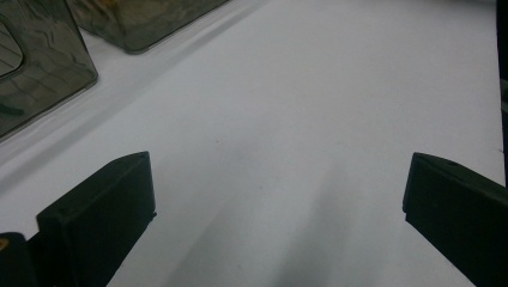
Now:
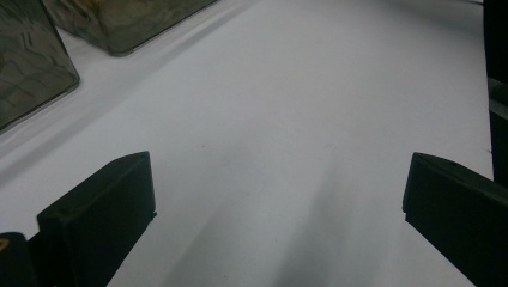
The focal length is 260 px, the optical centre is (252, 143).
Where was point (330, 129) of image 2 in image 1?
[340, 127]
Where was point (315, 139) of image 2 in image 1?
[326, 136]
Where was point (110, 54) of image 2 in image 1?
[127, 52]
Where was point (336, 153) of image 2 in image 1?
[346, 150]
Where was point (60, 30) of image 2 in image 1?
[80, 29]
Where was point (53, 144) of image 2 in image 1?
[74, 137]
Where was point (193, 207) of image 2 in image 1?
[207, 200]
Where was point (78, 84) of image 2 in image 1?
[96, 80]
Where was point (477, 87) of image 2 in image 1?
[489, 87]
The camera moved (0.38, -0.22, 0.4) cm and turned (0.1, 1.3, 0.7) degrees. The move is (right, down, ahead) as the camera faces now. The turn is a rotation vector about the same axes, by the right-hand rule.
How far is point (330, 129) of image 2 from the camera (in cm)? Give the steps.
In image 1: (340, 127)
Lens distortion: small
Corrected for the turn = (340, 127) rotated by (-0.1, -1.3, -0.7) degrees = (333, 127)
Parallax in x = 333 - 330 = 3 px, too small to triangulate
Depth by eye ≈ 17.2 cm
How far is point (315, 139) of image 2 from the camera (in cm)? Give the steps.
In image 1: (326, 136)
Lens distortion: small
Corrected for the turn = (326, 136) rotated by (-0.1, -1.3, -0.7) degrees = (320, 136)
Parallax in x = 320 - 315 = 5 px, too small to triangulate
Depth by eye ≈ 16.6 cm
